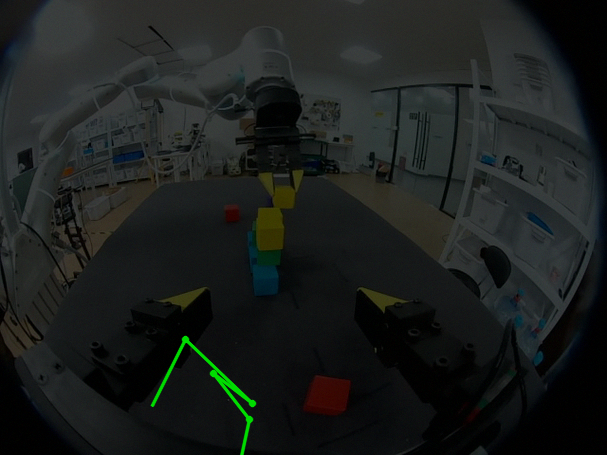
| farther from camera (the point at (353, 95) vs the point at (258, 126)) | The point at (353, 95) |
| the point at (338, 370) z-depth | 0.5 ft |
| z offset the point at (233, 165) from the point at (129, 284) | 11.7 ft |
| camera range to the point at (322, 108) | 13.4 ft |
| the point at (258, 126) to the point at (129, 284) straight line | 1.1 ft |
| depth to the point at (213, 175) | 12.8 ft |
